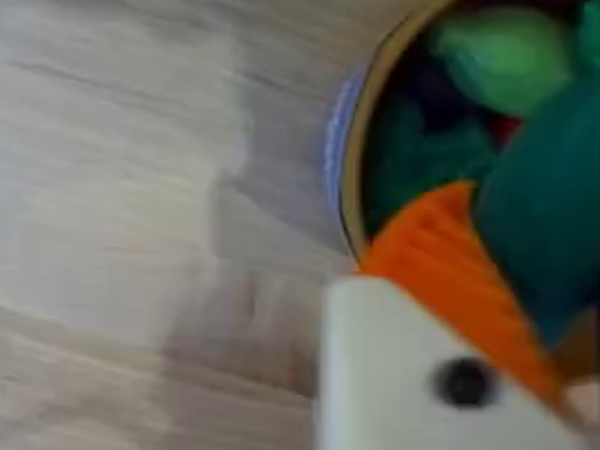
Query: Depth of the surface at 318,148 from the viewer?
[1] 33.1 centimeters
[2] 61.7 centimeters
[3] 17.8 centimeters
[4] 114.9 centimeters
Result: [1]
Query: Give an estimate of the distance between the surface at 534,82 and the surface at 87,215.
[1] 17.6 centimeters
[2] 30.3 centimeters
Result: [1]
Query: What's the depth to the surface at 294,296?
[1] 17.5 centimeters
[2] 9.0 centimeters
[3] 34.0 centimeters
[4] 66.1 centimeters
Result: [3]
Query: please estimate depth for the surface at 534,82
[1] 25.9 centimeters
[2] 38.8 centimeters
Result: [1]
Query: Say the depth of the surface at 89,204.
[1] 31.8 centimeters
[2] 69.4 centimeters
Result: [1]
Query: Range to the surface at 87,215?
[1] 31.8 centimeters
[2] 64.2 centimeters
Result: [1]
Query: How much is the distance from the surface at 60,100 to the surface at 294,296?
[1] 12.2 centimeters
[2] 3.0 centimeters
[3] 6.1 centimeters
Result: [1]
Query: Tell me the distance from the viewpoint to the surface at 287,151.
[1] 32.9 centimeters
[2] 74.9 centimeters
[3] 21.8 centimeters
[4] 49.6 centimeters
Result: [1]
